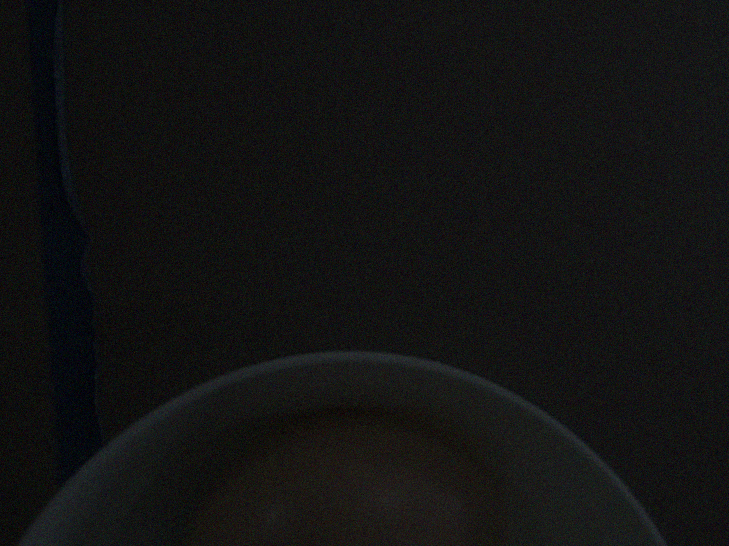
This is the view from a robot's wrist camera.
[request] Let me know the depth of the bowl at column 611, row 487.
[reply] 0.152 m
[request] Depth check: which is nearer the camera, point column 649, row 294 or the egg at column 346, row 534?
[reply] the egg at column 346, row 534
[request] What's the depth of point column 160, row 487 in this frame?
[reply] 0.169 m
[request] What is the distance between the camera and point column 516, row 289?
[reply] 0.201 m
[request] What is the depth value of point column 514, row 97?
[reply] 0.211 m
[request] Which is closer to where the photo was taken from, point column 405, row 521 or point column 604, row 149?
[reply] point column 405, row 521
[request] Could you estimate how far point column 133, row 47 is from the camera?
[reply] 0.194 m
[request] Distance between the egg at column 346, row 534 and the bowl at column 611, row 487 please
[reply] 0.048 m
